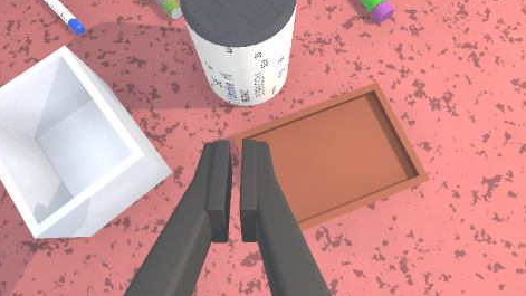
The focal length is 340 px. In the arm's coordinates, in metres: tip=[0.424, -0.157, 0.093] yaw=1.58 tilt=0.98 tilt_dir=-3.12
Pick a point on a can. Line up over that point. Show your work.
Can: at (241, 22)
Where the gripper would land if lowered vertically: (251, 192)
Error right in the picture ≈ 0.000 m
Error up in the picture ≈ 0.088 m
Picture right, in the arm's axes = (cos(yaw), sin(yaw)) = (cos(1.58), sin(1.58)) = (-0.009, 1.000)
Picture up, in the arm's axes = (-sin(yaw), cos(yaw)) = (-1.000, -0.009)
Move = error right * picture right + error up * picture up = 0.000 * (-0.009, 1.000) + 0.088 * (-1.000, -0.009) = (-0.088, -0.001) m
New position = tip + move = (0.424, -0.157) + (-0.088, -0.001) = (0.336, -0.158) m
Length of the move = sqrt((-0.088)^2 + (-0.001)^2) = 0.088 m
Lined up before the move (within 0.02 m)? 0.088 >= 0.02, so no
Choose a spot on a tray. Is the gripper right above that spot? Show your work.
Tray: at (338, 155)
Where the gripper would land if lowered vertically: (251, 192)
Error right in the picture ≈ 0.074 m
Error up in the picture ≈ 0.028 m
Picture right, in the arm's axes = (cos(yaw), sin(yaw)) = (cos(1.58), sin(1.58)) = (-0.009, 1.000)
Picture up, in the arm's axes = (-sin(yaw), cos(yaw)) = (-1.000, -0.009)
Move = error right * picture right + error up * picture up = 0.074 * (-0.009, 1.000) + 0.028 * (-1.000, -0.009) = (-0.029, 0.074) m
New position = tip + move = (0.424, -0.157) + (-0.029, 0.074) = (0.395, -0.083) m
Length of the move = sqrt((-0.029)^2 + 0.074^2) = 0.079 m
Lined up (within 0.02 m)? 0.079 >= 0.02, so no
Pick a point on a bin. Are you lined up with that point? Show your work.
Bin: at (65, 148)
Where the gripper would land if lowered vertically: (251, 192)
Error right in the picture ≈ -0.160 m
Error up in the picture ≈ 0.039 m
Picture right, in the arm's axes = (cos(yaw), sin(yaw)) = (cos(1.58), sin(1.58)) = (-0.009, 1.000)
Picture up, in the arm's axes = (-sin(yaw), cos(yaw)) = (-1.000, -0.009)
Move = error right * picture right + error up * picture up = -0.160 * (-0.009, 1.000) + 0.039 * (-1.000, -0.009) = (-0.038, -0.160) m
New position = tip + move = (0.424, -0.157) + (-0.038, -0.160) = (0.386, -0.317) m
Length of the move = sqrt((-0.038)^2 + (-0.160)^2) = 0.164 m
Lined up (within 0.02 m)? 0.164 >= 0.02, so no
